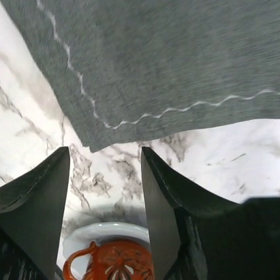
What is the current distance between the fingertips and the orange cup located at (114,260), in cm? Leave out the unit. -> 18
